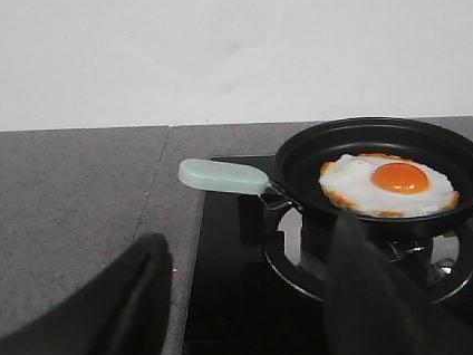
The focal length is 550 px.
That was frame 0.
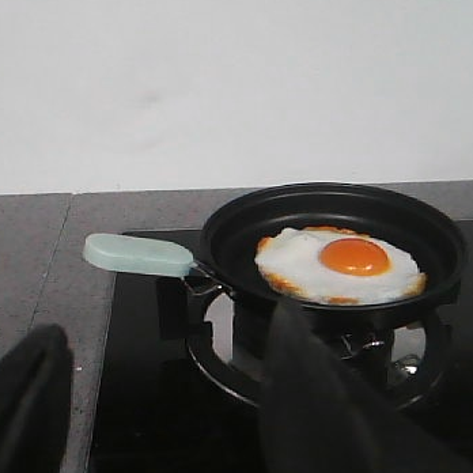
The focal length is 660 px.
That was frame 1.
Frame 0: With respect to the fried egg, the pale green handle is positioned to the left in the frame.
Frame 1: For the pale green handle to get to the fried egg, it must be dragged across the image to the right.
